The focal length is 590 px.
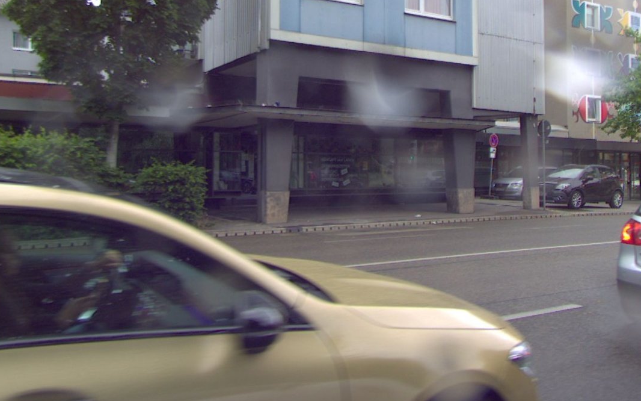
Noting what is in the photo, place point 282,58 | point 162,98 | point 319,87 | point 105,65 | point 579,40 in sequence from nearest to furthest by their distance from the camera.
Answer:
point 105,65
point 282,58
point 162,98
point 319,87
point 579,40

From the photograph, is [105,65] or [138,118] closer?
[105,65]

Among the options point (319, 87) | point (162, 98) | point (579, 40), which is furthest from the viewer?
point (579, 40)

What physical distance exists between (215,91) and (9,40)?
3012 centimetres

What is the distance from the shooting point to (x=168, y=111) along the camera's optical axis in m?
15.9

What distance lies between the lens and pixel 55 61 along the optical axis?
518 inches

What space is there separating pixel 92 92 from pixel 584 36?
32870 mm

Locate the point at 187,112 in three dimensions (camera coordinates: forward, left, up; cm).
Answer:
(1618, 371, 236)

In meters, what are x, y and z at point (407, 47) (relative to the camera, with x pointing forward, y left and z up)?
(17.79, -2.60, 4.47)

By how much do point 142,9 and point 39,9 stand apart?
2390 millimetres

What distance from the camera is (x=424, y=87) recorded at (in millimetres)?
20841

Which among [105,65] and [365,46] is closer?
[105,65]

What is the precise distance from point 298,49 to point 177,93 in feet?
15.8

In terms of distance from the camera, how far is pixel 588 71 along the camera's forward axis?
1467 inches

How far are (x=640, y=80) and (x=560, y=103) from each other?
320 inches

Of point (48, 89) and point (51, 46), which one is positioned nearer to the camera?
point (51, 46)

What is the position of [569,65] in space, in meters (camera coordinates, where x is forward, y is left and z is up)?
(36.30, -15.04, 7.87)

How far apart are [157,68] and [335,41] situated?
5.25 metres

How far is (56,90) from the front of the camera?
16.5 meters

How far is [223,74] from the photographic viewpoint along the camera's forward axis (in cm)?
1943

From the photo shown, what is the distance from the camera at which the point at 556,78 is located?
1428 inches

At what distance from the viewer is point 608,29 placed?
126ft

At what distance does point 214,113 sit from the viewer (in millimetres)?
16347
